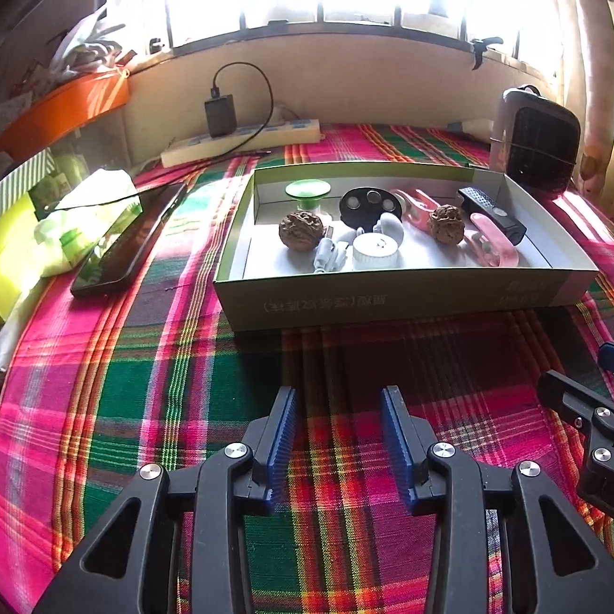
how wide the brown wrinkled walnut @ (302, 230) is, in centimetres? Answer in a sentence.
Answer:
To fit around the brown wrinkled walnut @ (302, 230), the fingers should spread 3.0 cm.
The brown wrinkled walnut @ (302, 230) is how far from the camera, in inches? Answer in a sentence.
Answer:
In this image, the depth of the brown wrinkled walnut @ (302, 230) is roughly 6.9 in.
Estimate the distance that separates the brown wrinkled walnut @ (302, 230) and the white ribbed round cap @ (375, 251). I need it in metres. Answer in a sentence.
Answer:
The estimated distance from the white ribbed round cap @ (375, 251) to the brown wrinkled walnut @ (302, 230) is 0.049 m.
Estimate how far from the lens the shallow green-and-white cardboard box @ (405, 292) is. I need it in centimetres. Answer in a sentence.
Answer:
Looking through the camera, the shallow green-and-white cardboard box @ (405, 292) is about 13.8 cm away.
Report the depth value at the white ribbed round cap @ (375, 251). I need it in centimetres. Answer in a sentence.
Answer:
In camera coordinates, the white ribbed round cap @ (375, 251) has a depth of 16.2 cm.
